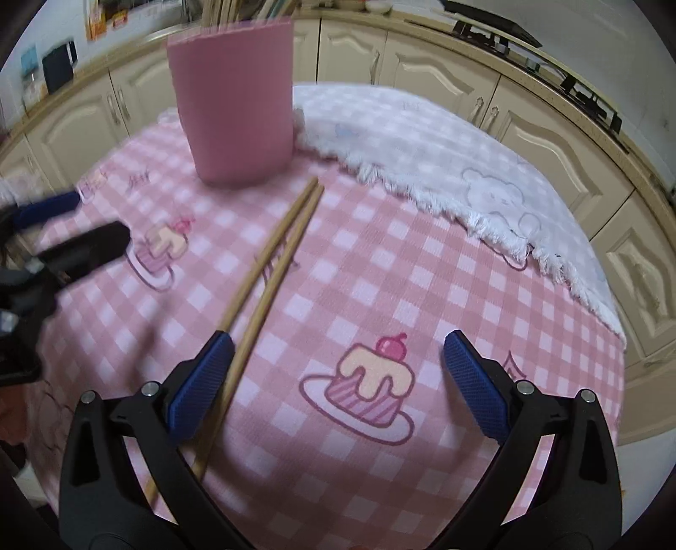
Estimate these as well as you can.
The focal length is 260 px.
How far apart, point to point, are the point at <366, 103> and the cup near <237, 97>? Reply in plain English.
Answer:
I get 18.8 cm.
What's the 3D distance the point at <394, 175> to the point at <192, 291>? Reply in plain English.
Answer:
Somewhere around 15.4 cm.
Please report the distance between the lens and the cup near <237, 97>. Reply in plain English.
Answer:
I'd say 11.7 cm.
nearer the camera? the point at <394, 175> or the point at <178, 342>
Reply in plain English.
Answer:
The point at <178, 342> is nearer.
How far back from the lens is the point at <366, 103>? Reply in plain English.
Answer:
The camera is 25.8 cm from the point at <366, 103>.
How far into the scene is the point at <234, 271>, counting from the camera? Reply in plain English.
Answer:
Close to 13.3 cm.
